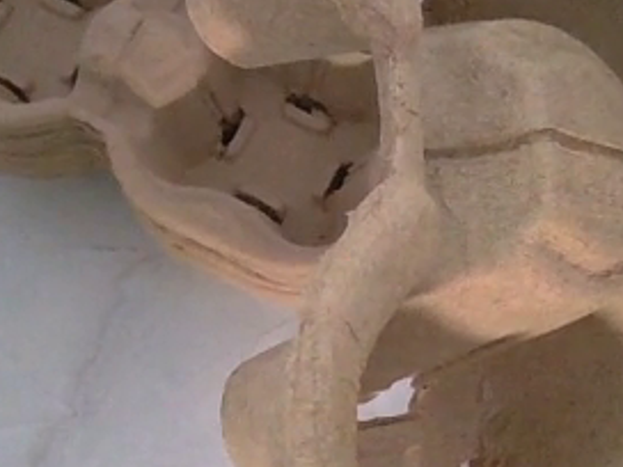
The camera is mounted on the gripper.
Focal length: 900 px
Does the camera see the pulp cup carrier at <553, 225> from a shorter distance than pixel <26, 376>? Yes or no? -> Yes.
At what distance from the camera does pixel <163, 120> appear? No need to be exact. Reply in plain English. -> Estimated at 12 inches.
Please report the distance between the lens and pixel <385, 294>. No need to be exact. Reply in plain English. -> Pixel <385, 294> sits about 3 inches away.
